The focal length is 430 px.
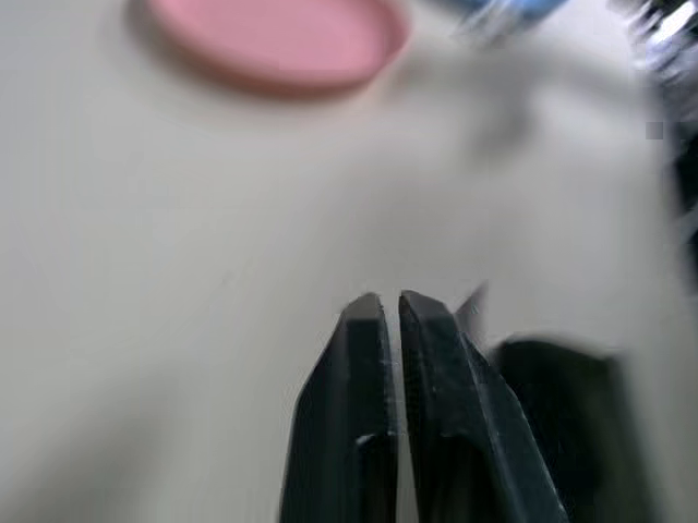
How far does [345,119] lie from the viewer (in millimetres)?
271

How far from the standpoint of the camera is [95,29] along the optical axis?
26.4 cm

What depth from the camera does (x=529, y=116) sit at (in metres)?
0.32

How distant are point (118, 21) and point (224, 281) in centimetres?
20.9

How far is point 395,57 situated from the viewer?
31.0cm

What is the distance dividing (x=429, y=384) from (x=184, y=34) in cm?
26.5

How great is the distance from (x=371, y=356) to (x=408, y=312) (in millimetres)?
17

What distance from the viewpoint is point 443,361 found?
0.224ft

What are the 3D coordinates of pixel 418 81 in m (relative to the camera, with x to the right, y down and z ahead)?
(0.049, -0.135, 0.314)

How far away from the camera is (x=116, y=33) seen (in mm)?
266

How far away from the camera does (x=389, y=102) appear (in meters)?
0.29

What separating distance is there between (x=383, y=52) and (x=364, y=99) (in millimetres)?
48

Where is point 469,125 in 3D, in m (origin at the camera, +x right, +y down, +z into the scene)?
(0.082, -0.097, 0.297)

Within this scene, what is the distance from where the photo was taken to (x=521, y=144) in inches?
11.75

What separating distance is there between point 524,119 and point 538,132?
1.5 centimetres

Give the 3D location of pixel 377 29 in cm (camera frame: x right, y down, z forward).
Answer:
(2.1, -18.1, 32.8)

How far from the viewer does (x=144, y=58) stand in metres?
0.26
